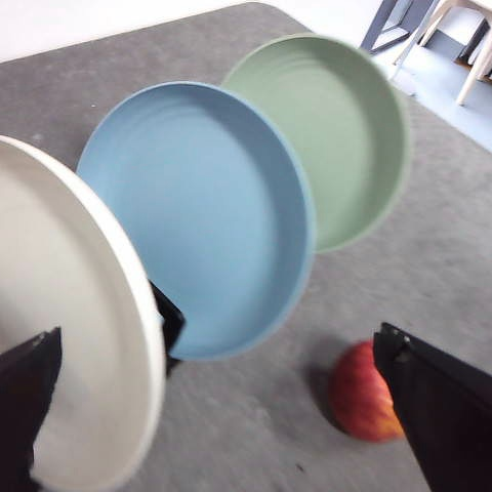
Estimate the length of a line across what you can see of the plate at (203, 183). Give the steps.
Real span ≈ 19.7 cm
Edges: (147, 89), (271, 330)
Apparent span = sqrt((271 - 147)^2 + (330 - 89)^2) = 271 px
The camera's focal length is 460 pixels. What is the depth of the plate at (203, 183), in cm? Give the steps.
Distance from the camera = focal length * real span / apparent span = 460 * 19.7 / 271 = 33.4 cm
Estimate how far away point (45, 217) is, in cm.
26.3
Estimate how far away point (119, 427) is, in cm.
24.4
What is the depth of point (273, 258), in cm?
32.7
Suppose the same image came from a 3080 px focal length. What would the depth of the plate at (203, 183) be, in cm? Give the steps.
Distance from the camera = focal length * real span / apparent span = 3080 * 19.7 / 271 = 223.9 cm
